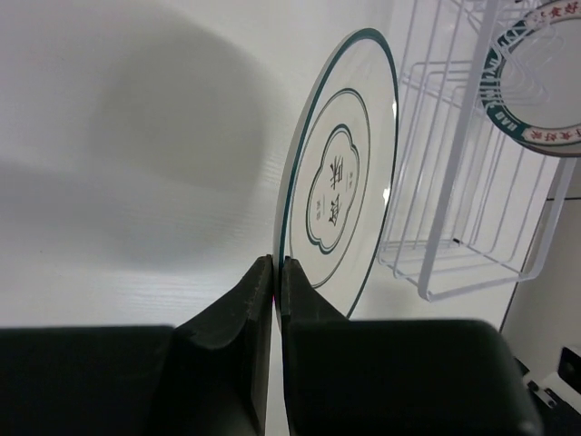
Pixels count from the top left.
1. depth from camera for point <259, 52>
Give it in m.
0.284 meters.
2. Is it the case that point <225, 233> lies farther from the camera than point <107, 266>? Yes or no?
Yes.
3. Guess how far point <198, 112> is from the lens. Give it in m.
0.267 meters.
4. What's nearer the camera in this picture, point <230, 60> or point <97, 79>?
Point <97, 79>.
